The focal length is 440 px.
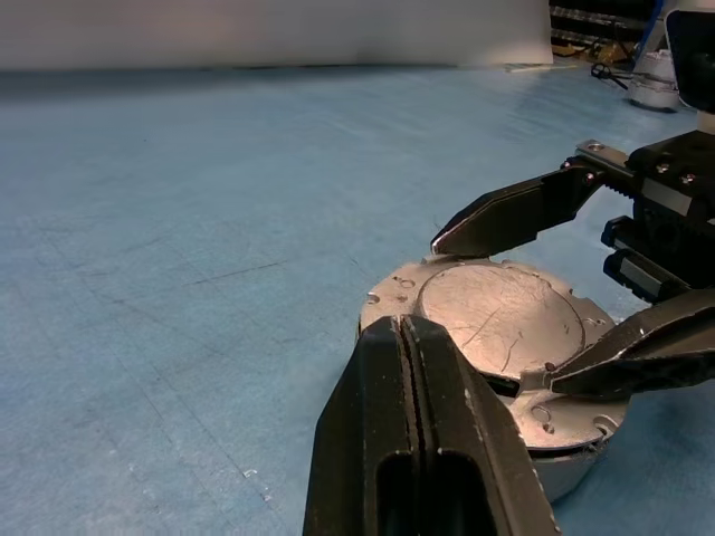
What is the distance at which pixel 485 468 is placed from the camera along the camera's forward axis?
0.191 feet

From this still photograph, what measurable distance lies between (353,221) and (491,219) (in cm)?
10.5

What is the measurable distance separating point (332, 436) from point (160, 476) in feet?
0.297

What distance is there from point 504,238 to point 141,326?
149mm

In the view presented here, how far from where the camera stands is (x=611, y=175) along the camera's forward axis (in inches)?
6.73

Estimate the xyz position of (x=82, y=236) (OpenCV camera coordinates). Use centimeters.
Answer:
(-13.7, -1.8, 21.7)

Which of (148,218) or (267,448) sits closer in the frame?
(267,448)

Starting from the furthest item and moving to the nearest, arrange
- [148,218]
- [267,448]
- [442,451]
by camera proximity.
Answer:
[148,218] > [267,448] > [442,451]

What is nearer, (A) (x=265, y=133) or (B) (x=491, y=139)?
(A) (x=265, y=133)

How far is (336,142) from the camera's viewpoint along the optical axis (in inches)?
14.83

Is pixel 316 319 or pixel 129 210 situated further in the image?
pixel 129 210

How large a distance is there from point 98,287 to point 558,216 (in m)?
0.197

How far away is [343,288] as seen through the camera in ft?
0.685

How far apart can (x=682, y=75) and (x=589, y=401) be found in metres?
0.122

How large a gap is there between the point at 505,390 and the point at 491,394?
0.054 metres

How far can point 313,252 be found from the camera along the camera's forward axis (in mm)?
229

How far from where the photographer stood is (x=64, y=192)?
249 mm

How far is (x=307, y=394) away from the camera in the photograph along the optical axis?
0.159 meters

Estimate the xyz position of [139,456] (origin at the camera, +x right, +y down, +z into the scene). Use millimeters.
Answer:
(-67, 56, 133)

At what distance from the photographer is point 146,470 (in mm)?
130

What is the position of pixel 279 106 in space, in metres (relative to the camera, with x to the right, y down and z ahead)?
(-0.078, -0.165, 0.439)

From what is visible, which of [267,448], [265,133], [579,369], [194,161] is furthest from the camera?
[265,133]

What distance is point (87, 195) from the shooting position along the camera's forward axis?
0.818ft
